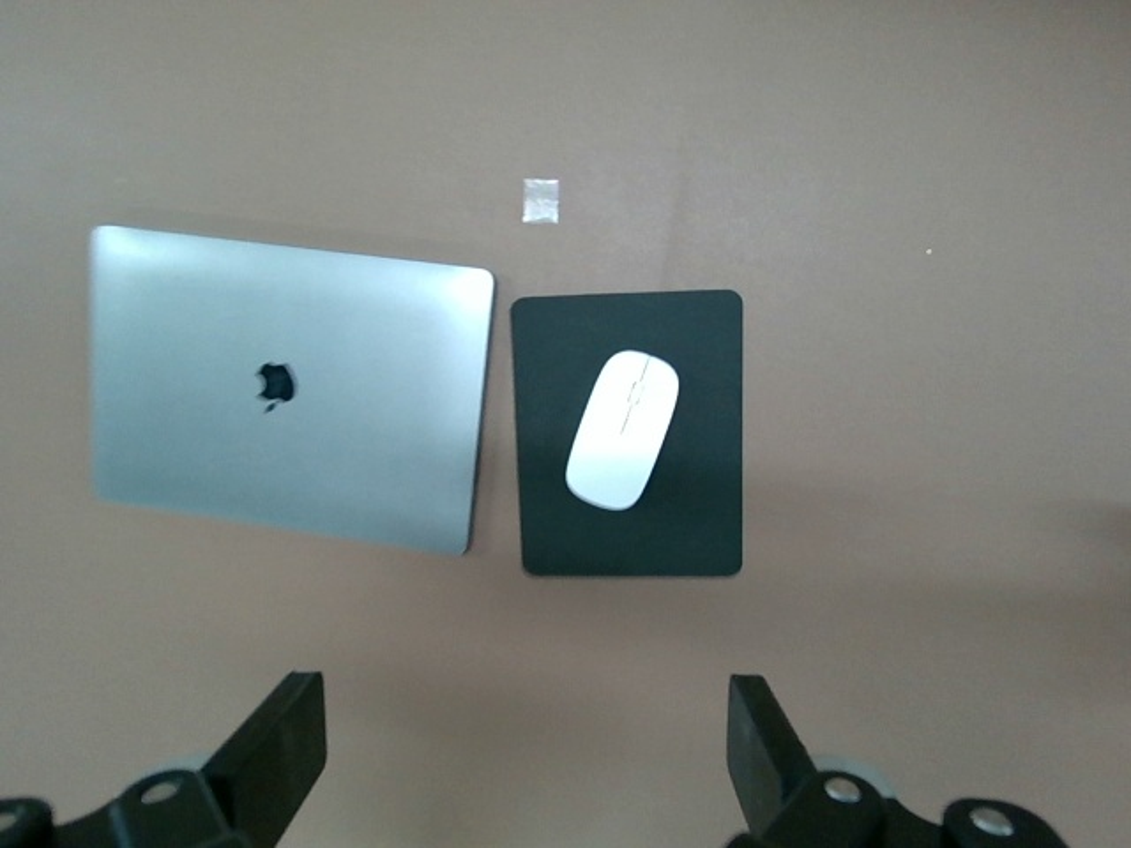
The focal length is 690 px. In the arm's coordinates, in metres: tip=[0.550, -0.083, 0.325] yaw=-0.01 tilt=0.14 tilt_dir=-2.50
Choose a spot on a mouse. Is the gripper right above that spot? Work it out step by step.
Mouse: at (622, 431)
Going straight down, the gripper lands at: (609, 437)
Gap right in the image: about 0.010 m
Gap up in the image: about 0.004 m
Image right, in the arm's axes = (cos(yaw), sin(yaw)) = (cos(-0.01), sin(-0.01)) = (1.000, -0.010)
Image up, in the arm's axes = (-sin(yaw), cos(yaw)) = (0.010, 1.000)
Move = gap right * image right + gap up * image up = 0.010 * (1.000, -0.010) + 0.004 * (0.010, 1.000) = (0.010, 0.004) m
Goal = tip + move = (0.550, -0.083) + (0.010, 0.004) = (0.560, -0.079) m
Distance to move = sqrt(0.010^2 + 0.004^2) = 0.011 m
Lined up (within 0.02 m)? 0.011 < 0.02, so yes
